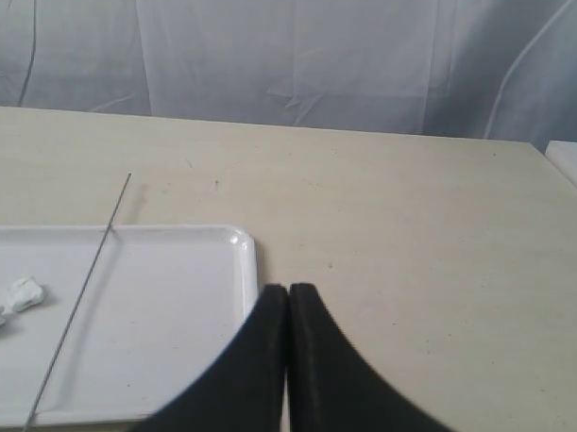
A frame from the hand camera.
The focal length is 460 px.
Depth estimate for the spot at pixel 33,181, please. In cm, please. 50.4 centimeters
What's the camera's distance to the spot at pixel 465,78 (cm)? 72.3 centimeters
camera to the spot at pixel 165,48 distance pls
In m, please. 0.719 meters
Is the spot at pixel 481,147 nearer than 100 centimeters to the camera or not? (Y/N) Y
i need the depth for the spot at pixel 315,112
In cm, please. 76.5 centimeters
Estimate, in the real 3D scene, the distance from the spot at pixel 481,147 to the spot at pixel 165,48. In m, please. 0.493 meters
